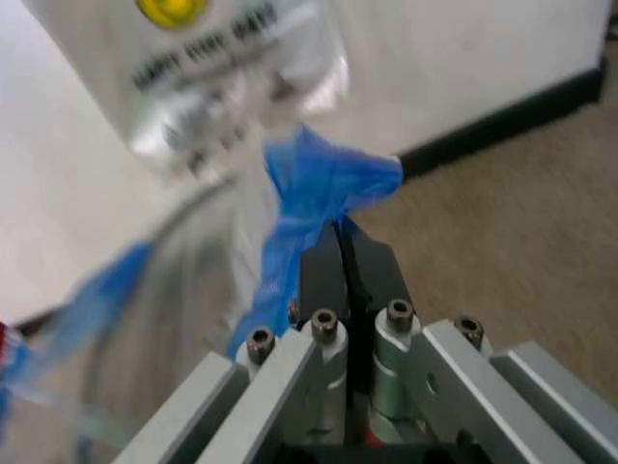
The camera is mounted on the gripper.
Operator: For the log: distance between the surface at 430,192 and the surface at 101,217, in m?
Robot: 0.593 m
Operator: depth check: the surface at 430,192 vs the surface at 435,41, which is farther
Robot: the surface at 430,192
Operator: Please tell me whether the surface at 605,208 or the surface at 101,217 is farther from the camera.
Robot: the surface at 101,217
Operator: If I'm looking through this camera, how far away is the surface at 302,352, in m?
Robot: 0.075 m
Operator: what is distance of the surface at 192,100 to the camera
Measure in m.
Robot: 0.440 m
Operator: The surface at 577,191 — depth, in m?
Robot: 0.430 m
